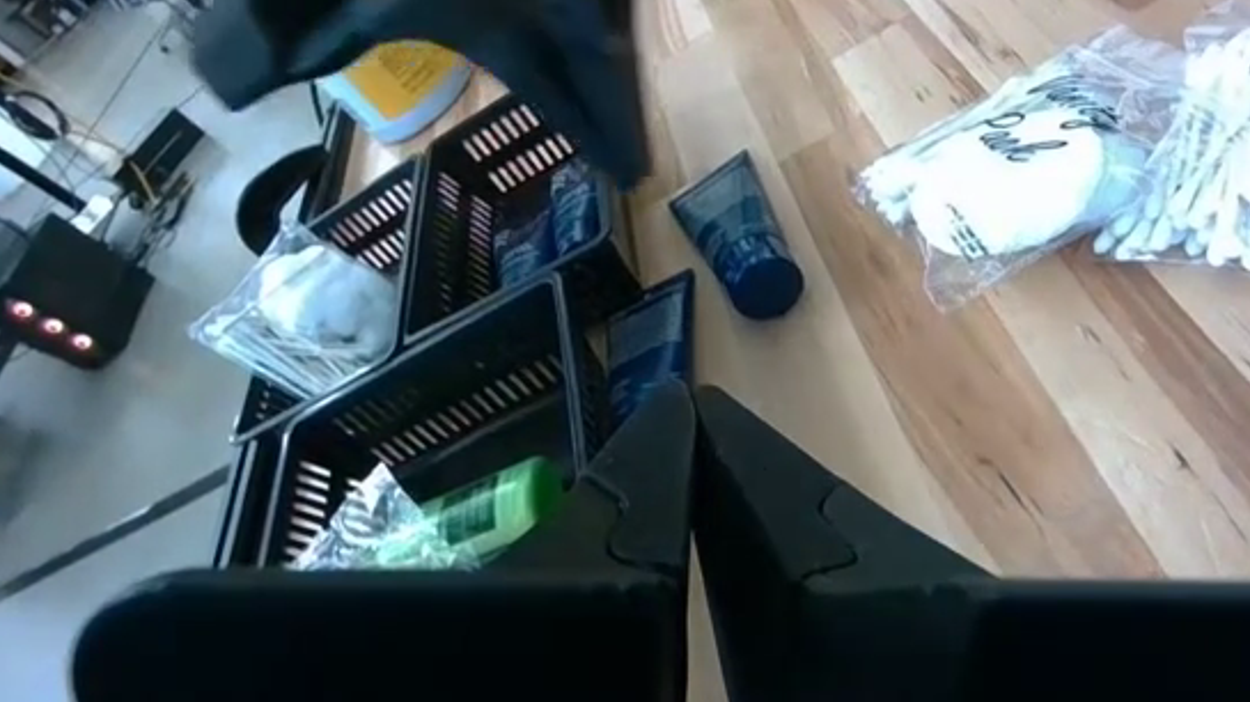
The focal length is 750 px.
The span of the dark blue tube @ (x=721, y=212) from edge to edge is 0.03 meters.
From the lens, the blue packet @ (x=650, y=331) is about 0.31 meters away.
The depth at the dark blue tube @ (x=721, y=212) is 0.32 meters.
